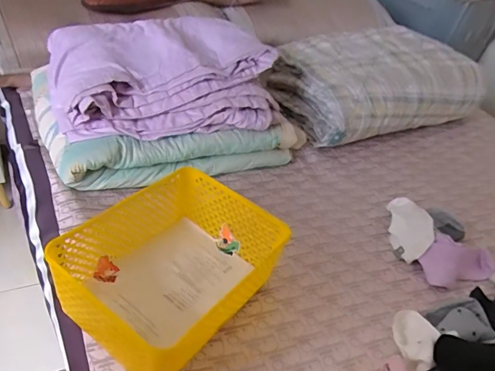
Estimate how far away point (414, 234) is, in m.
0.697
